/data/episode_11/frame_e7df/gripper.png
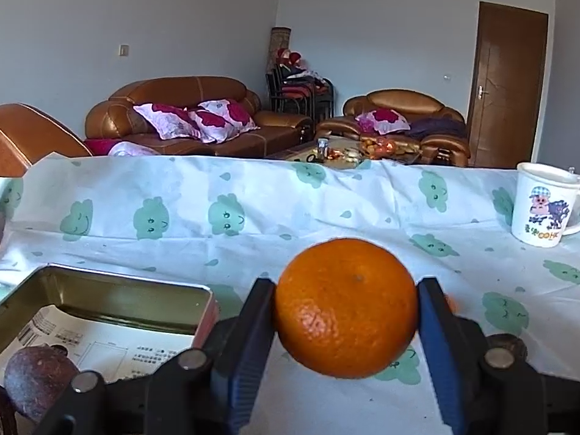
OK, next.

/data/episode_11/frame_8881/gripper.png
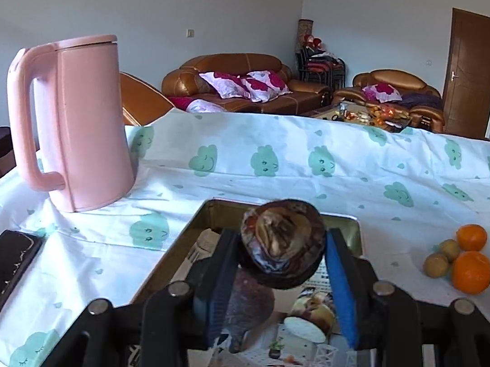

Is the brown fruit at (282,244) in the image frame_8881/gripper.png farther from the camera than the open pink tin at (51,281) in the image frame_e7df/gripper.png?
no

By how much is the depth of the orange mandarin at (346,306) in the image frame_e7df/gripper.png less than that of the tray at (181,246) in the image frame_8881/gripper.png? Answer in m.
0.112

